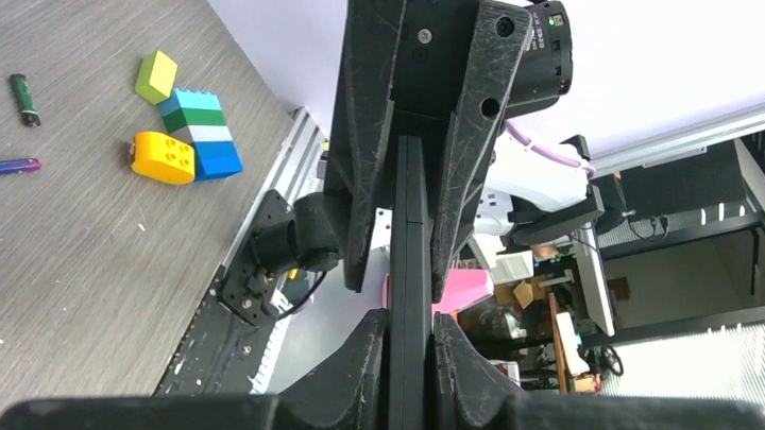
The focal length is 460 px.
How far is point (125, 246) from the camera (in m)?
0.442
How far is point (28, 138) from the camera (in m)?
0.385
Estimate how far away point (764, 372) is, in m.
3.704
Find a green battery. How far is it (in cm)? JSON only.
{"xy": [19, 82], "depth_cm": 38.3}
